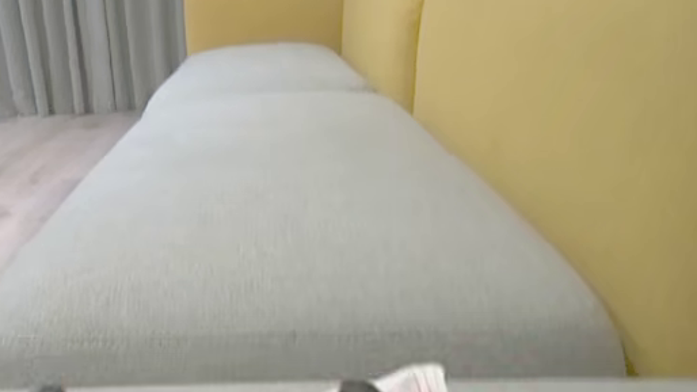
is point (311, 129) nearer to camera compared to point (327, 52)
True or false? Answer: True.
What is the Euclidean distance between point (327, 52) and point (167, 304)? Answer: 184.8cm.
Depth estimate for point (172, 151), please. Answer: 93.7cm.
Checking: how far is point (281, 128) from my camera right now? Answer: 106.1cm.
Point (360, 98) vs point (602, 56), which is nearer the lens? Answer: Point (602, 56).
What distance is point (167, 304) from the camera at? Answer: 52.5cm.
